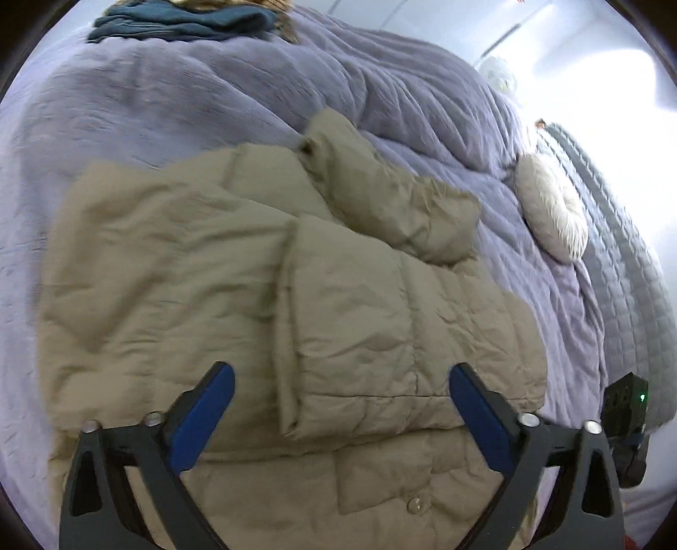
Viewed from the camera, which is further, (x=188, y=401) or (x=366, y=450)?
(x=366, y=450)

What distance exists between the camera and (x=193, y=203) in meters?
0.138

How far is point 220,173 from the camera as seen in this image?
0.164 m

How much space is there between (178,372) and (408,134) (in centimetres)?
46.8

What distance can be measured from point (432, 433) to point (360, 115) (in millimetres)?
408

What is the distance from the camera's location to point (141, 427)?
0.054 metres

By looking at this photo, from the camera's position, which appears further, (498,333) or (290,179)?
(498,333)

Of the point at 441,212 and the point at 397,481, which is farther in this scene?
the point at 441,212

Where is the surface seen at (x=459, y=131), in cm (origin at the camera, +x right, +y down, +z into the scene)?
(26.0, -34.4, 45.4)

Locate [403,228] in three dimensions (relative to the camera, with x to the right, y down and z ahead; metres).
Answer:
(0.059, -0.056, 0.236)

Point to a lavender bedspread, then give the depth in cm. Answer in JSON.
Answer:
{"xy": [169, 101], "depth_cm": 14.6}

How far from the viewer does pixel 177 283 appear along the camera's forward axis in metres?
0.126

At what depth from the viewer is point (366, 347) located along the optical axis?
6.56 inches

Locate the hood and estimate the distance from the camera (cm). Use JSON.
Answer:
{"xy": [381, 198], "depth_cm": 22.0}

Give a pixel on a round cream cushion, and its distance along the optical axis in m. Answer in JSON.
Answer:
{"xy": [554, 215], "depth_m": 0.514}

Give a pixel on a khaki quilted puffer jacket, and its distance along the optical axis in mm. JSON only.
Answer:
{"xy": [177, 270], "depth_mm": 127}

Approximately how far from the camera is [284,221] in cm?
17.2

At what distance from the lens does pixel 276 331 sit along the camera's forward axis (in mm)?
144

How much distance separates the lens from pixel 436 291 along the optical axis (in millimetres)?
230

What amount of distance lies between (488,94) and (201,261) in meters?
0.801

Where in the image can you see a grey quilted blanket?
[626, 253]

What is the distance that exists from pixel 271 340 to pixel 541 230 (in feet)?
2.467
